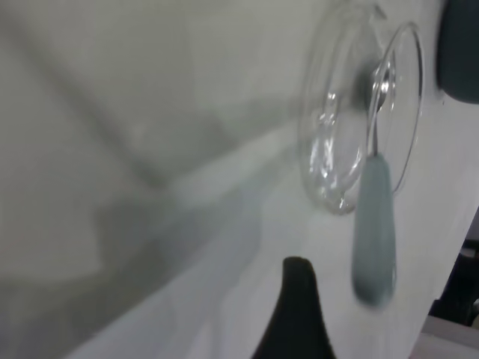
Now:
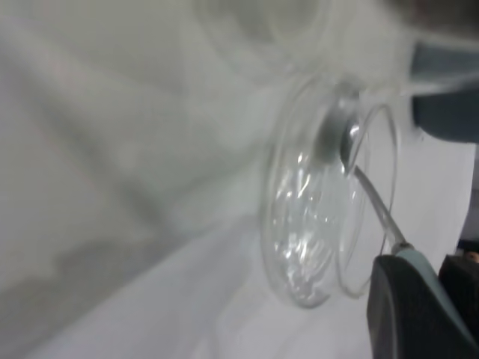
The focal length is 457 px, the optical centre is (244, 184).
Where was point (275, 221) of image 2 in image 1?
[315, 135]
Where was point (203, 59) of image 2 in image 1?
out of view
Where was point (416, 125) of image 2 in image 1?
[439, 86]
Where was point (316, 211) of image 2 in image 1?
[348, 139]
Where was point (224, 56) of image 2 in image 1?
out of view
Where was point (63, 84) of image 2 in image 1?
out of view
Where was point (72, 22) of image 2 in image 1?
out of view
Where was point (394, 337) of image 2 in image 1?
on the gripper
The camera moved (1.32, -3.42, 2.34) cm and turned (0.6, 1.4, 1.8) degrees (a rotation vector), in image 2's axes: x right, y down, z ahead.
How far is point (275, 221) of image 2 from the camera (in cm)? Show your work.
Match in image 1: (315, 135)
Lens distortion: small
With the camera's turn undone = (315, 135) rotated by (-0.6, -1.4, -1.8) degrees = (302, 138)
Shift in y = 138 - 221 = -83 px
Pixels from centre = 138 - 184 = -46 px
Depth = (focal length * move down - pixels from centre * move ahead) / shift = (457 * (-3.42) - (-46) * 2.34) / (-83) = (-1562.94 - (-107.64)) / (-83) = -1455.3 / (-83) = 17.5 cm
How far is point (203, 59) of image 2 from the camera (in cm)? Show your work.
Match in image 1: out of view, so can't triangulate
Estimated depth: about 12.4 cm
